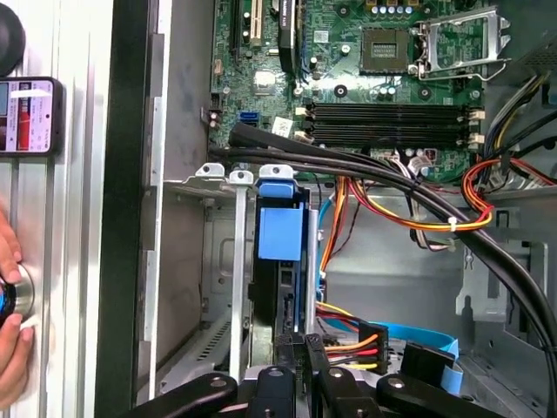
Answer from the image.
Depth reading at the surface at <176, 81>, in centimeters?
24.7
How far into the scene is the surface at <458, 318>, counting from the camera, in centimeters?
31.6
distance from the case wall seen at <183, 270> to the surface at <176, 81>, in centimeters?
14.2
Which has the larger distance to the camera, the motherboard seen at <365, 78> or the disk seen at <280, 226>?
motherboard
Which is nearer to the camera, would you say: the surface at <312, 276> or the case wall seen at <183, 270>?
surface at <312, 276>
Which one is less deep in the scene, the surface at <380, 273> or the surface at <533, 33>?
surface at <533, 33>
